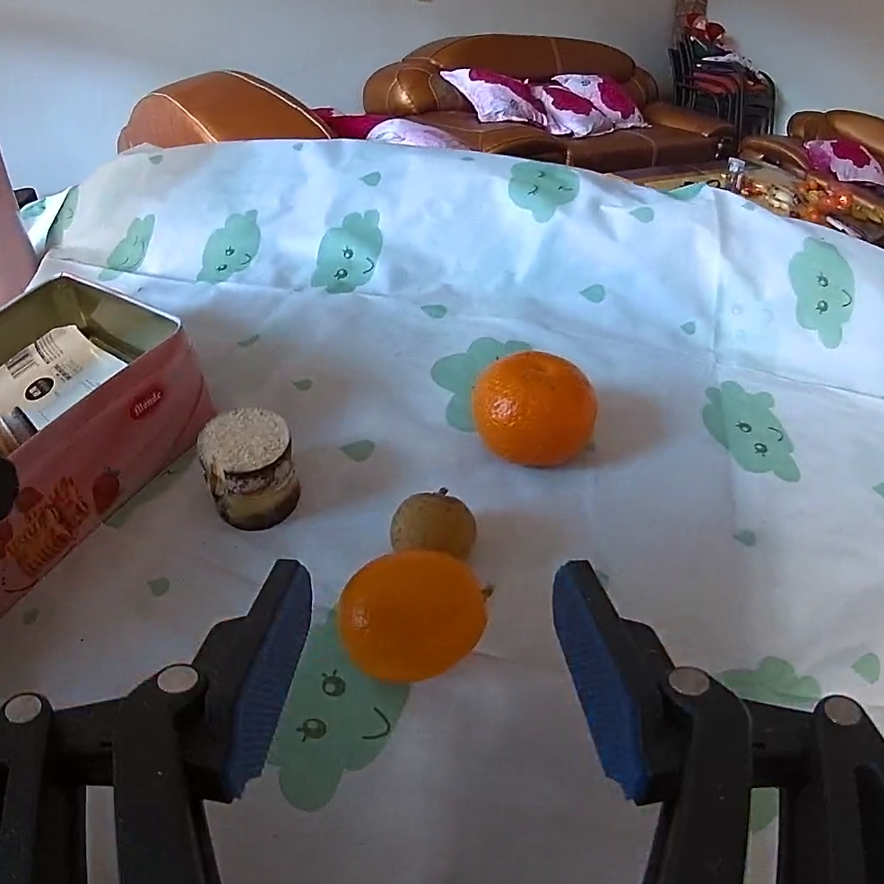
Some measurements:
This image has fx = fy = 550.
Input: With fingers that open to 20 millimeters, is the orange at column 414, row 607 narrow enough for the gripper to close around it?
Output: no
Input: If the orange at column 414, row 607 marks the destination, how far should the brown fruit at column 439, row 523 travel left/right, up/down and forward/back as the camera sees it? Give it in mm. Use signs: + is left and up and forward.
Output: 7, -16, -29
